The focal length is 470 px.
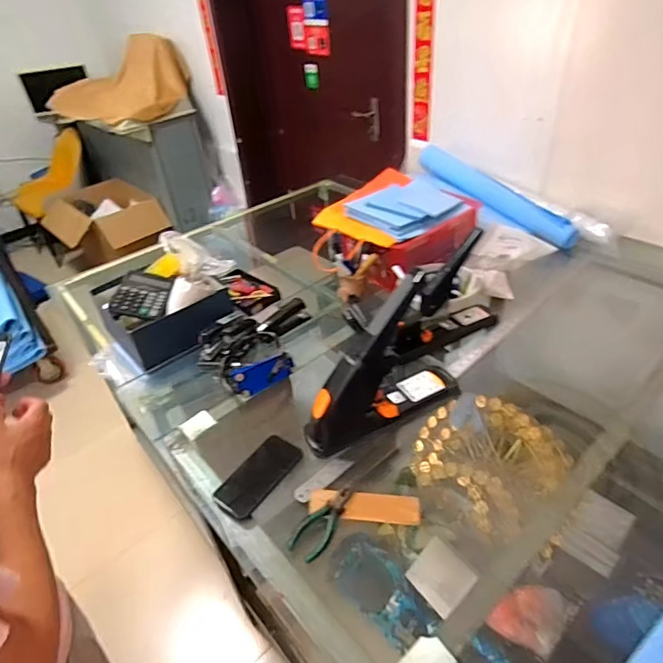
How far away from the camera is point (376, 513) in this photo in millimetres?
750

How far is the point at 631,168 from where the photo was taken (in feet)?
4.861

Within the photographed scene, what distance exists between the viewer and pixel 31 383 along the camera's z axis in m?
2.388

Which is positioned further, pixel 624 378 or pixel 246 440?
pixel 624 378

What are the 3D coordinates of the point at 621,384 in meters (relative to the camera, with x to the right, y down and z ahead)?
(1.049, 0.193, 1.710)

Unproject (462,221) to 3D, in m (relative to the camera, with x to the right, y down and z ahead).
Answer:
(0.376, -0.315, 1.357)

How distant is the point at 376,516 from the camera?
0.745m

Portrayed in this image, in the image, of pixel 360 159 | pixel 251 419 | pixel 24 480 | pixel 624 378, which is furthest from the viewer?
pixel 360 159

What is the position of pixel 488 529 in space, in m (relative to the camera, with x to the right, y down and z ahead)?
(0.491, 0.621, 1.481)

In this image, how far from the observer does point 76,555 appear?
6.349 ft

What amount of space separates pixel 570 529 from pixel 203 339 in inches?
49.19

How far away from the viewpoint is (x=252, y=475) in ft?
2.761

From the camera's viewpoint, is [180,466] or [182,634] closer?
[180,466]

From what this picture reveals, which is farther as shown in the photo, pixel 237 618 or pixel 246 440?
pixel 237 618

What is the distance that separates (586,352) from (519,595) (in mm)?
891

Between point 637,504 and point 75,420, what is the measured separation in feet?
8.491

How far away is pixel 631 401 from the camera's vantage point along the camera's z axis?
1714 mm

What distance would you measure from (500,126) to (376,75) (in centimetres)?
98.8

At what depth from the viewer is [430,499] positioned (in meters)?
1.593

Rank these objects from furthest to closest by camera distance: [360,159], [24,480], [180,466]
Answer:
[360,159]
[180,466]
[24,480]

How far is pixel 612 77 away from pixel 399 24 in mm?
800

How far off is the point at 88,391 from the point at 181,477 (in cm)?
198.4

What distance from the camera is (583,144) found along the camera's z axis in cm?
152.7
